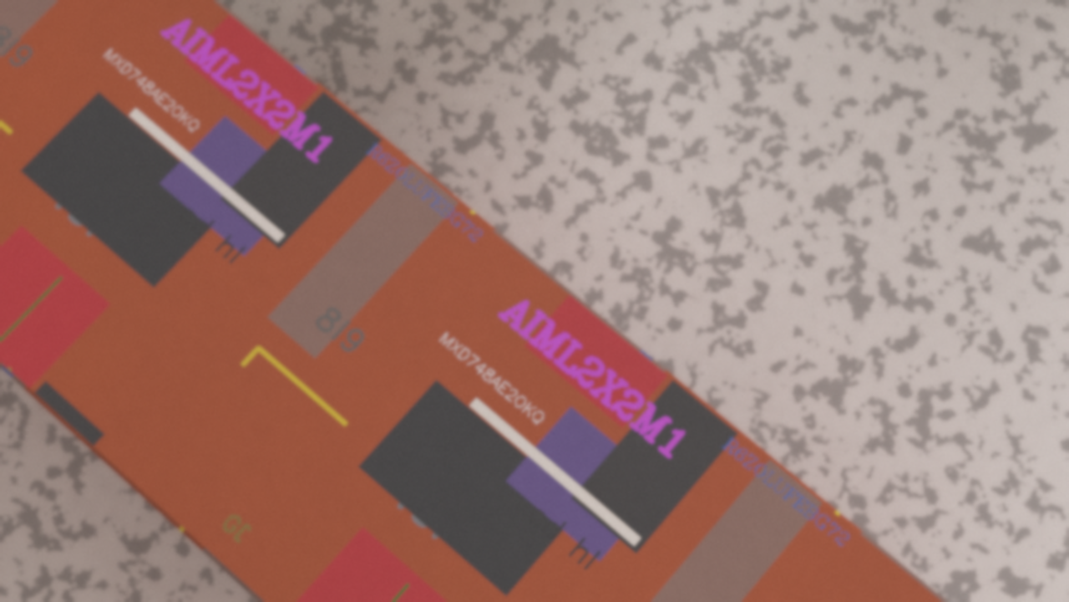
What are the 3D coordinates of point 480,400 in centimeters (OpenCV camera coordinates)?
(-0.9, 1.6, 28.6)

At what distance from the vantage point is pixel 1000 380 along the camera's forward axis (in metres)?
0.352

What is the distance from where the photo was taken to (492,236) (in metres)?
0.294

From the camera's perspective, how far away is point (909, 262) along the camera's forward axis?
0.359 meters

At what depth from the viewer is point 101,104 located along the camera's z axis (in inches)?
11.84

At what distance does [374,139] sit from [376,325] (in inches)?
1.29

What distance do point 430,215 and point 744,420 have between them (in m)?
0.090

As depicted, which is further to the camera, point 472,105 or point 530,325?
point 472,105

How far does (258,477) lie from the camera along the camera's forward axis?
0.283 metres

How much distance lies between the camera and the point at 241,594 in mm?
343

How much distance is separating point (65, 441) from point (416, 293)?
0.329 ft

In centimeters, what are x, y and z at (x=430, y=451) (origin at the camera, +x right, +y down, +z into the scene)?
(-1.7, 2.4, 28.4)

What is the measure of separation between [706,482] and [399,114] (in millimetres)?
125

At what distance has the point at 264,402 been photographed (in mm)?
286

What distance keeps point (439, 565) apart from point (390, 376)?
32 mm

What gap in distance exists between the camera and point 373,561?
0.279 meters

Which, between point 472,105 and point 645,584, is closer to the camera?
point 645,584

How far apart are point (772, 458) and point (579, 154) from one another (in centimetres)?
10.5

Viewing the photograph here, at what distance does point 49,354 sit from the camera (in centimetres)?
28.9

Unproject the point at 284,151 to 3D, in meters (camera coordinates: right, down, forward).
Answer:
(-0.043, -0.025, 0.298)
